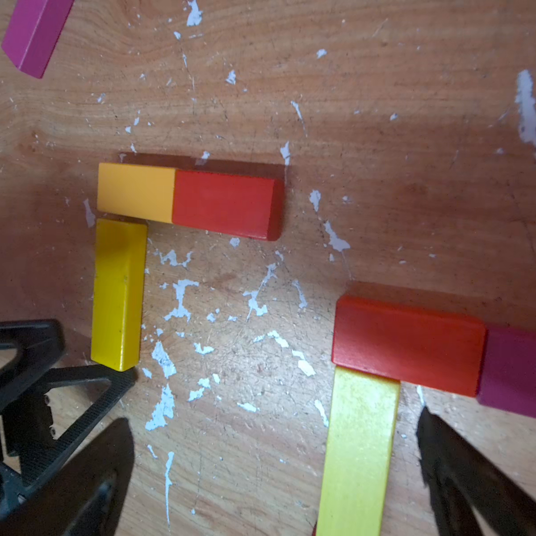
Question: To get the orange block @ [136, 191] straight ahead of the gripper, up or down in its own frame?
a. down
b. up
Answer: b. up

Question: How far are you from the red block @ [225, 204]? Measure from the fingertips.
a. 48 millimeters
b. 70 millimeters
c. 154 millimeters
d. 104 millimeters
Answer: d. 104 millimeters

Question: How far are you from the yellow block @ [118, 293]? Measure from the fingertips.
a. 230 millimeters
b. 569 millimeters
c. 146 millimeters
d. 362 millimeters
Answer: c. 146 millimeters

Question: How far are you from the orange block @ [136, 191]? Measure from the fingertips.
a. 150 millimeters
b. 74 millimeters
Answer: a. 150 millimeters

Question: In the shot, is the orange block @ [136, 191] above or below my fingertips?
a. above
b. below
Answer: a. above

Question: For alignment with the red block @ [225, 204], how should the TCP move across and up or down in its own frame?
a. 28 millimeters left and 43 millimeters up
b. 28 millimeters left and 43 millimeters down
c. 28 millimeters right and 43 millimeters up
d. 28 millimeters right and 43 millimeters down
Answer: a. 28 millimeters left and 43 millimeters up

